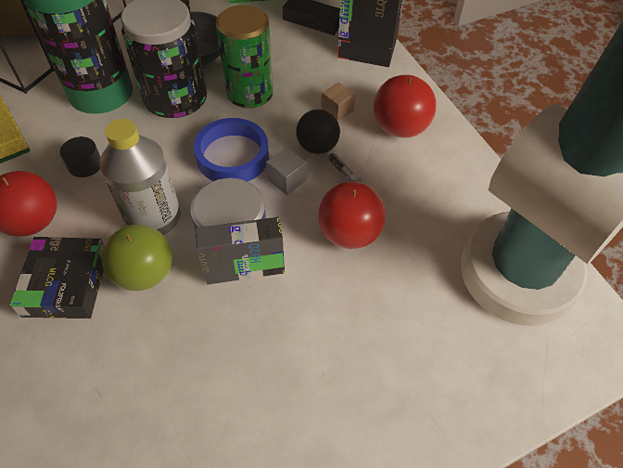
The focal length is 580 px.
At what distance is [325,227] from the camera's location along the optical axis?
0.643 m

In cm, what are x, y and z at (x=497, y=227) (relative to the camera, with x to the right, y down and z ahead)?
(21.4, -0.8, 65.6)

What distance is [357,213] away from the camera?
0.625 meters

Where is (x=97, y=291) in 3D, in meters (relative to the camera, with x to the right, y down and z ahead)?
(-0.233, 0.062, 0.644)

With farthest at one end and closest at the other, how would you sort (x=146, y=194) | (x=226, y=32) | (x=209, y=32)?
(x=209, y=32) > (x=226, y=32) > (x=146, y=194)

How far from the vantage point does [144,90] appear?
2.492 feet

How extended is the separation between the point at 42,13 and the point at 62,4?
0.029 meters

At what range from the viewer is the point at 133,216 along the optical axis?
0.650 metres

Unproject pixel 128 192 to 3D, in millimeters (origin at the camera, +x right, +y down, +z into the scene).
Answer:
(-191, -43, 613)

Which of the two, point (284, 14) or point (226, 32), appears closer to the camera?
point (226, 32)

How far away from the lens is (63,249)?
64.0cm

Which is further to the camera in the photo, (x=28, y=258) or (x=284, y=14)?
(x=284, y=14)

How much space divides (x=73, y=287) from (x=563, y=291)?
0.518 metres

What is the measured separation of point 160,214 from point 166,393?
0.197 metres

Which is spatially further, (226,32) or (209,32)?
(209,32)

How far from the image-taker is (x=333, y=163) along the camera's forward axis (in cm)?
74.3

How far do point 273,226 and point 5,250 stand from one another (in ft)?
1.040

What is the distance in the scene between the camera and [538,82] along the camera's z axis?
1.971m

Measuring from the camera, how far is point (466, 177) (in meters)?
0.742

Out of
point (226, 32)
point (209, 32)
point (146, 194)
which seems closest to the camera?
point (146, 194)

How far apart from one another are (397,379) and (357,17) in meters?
0.499

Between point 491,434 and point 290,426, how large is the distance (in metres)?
0.198

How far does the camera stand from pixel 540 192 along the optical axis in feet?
1.621
